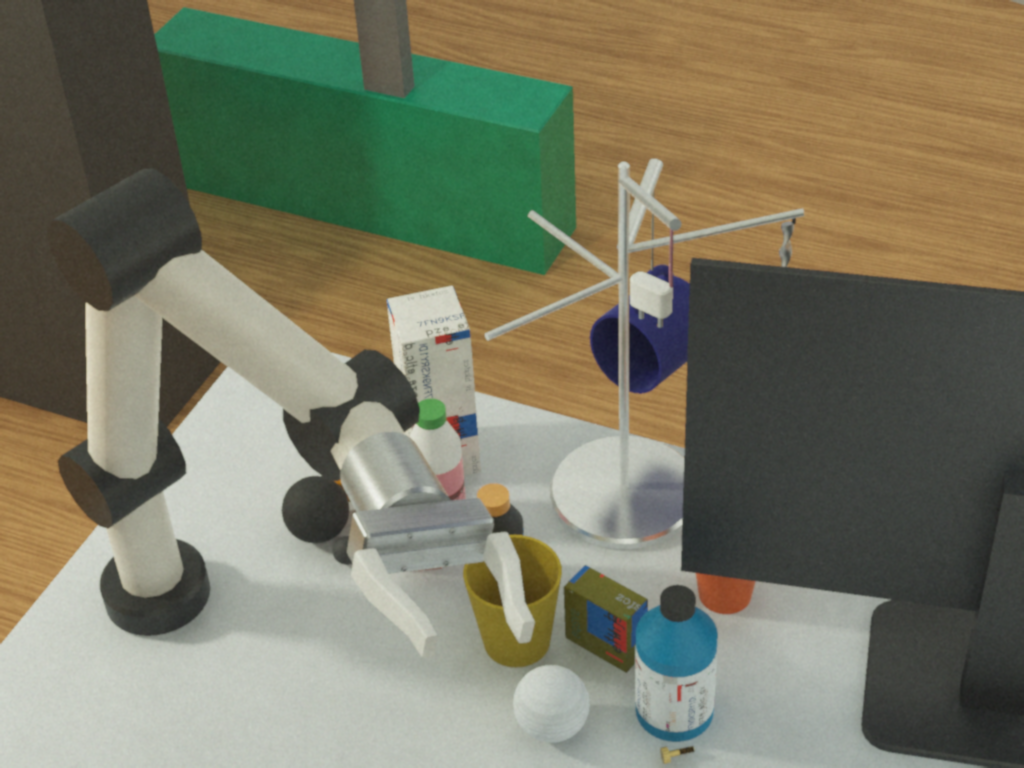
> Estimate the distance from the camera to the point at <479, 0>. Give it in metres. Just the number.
4.33
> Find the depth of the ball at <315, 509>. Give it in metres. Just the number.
1.69
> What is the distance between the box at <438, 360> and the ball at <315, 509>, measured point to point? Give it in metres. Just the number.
0.19
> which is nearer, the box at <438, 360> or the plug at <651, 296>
plug
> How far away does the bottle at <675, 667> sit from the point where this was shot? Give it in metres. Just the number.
1.47
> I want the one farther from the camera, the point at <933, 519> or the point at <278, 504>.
point at <278, 504>
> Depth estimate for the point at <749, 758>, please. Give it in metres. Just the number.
1.53
